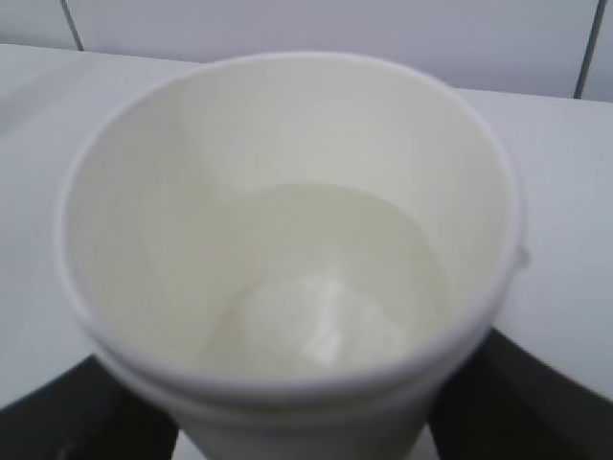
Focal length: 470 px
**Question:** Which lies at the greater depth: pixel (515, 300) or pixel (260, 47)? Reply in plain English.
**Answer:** Pixel (260, 47).

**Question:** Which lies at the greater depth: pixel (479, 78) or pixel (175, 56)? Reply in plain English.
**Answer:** Pixel (175, 56).

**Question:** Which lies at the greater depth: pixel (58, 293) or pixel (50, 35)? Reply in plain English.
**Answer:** Pixel (50, 35).

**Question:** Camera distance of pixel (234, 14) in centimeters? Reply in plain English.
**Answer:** It's 34.8 centimeters away.

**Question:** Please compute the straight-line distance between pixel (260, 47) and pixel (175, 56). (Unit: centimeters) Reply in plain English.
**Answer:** 8.1 centimeters

